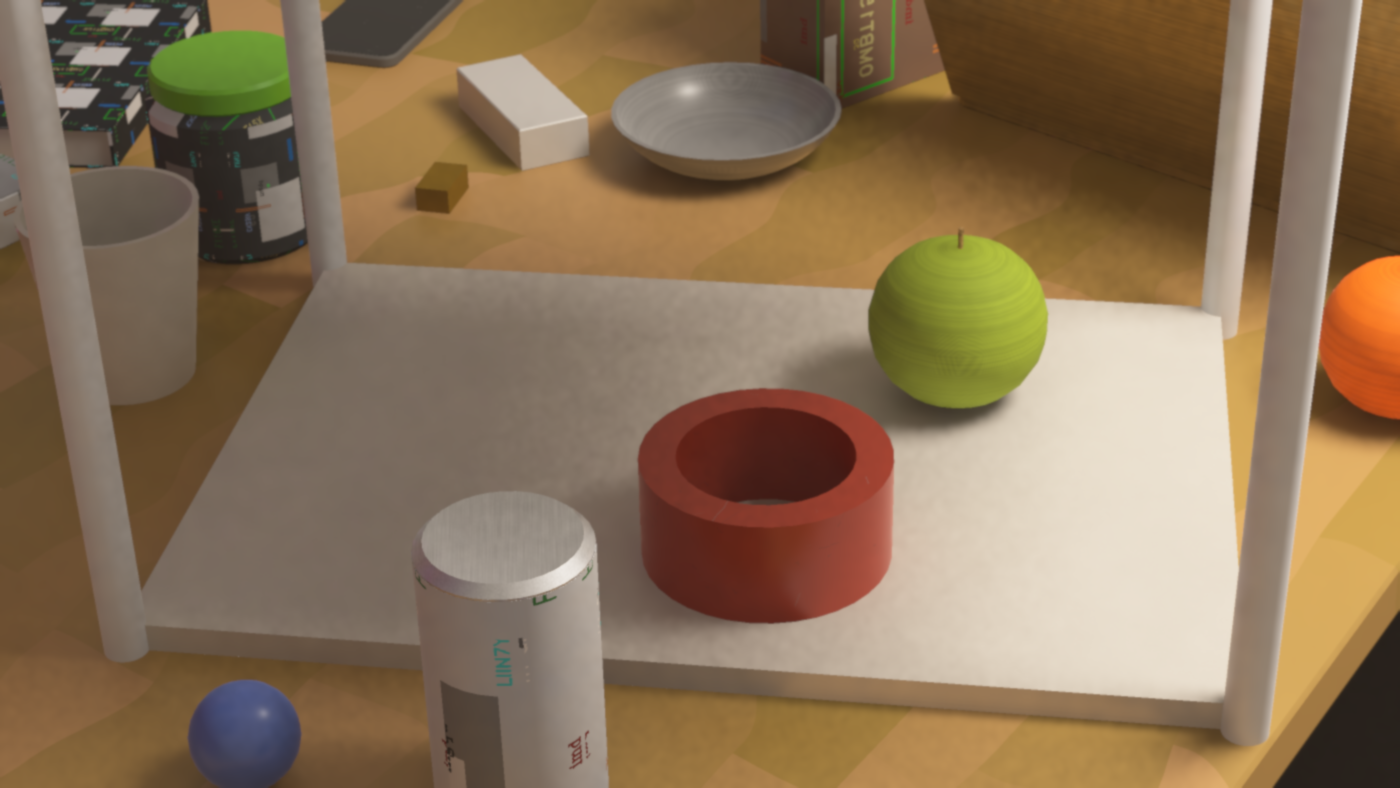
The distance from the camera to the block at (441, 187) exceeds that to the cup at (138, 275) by 8.1 inches.
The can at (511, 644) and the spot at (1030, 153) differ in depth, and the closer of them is the can at (511, 644).
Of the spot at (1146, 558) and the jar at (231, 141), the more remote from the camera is the jar at (231, 141).
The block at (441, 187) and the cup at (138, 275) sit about 9.6 inches from each other.
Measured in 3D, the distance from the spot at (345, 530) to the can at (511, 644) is 9.2 inches.
